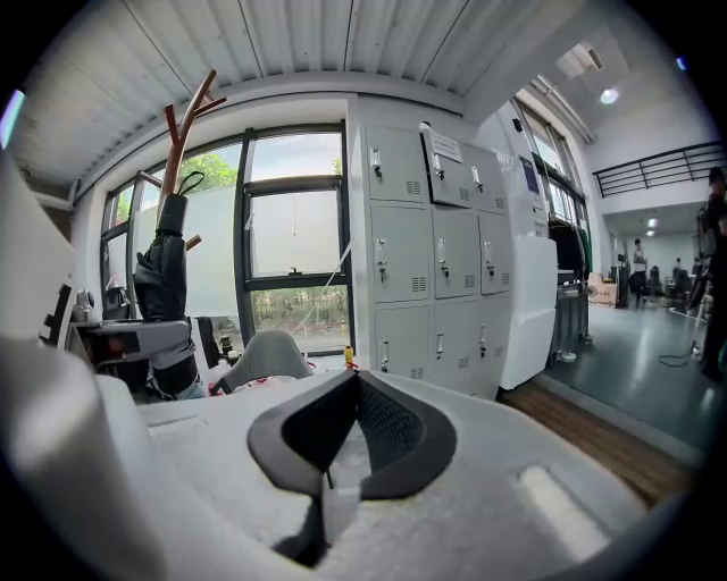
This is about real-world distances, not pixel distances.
The distance separating pixel (262, 186) and pixel (245, 351) is roughly 129.7 cm.
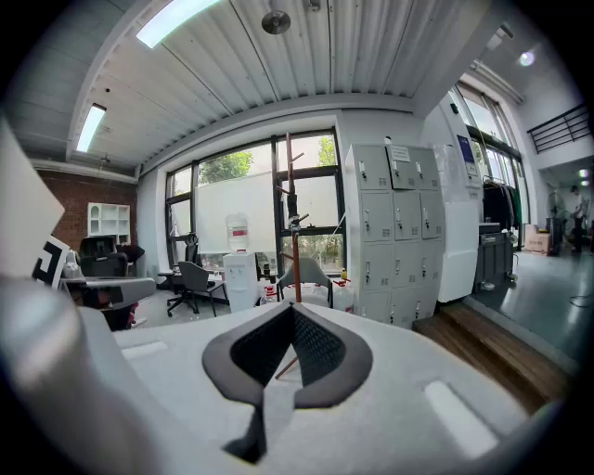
The distance separating the stand at (295, 270) and pixel (349, 250) is roughly 116.4 cm.
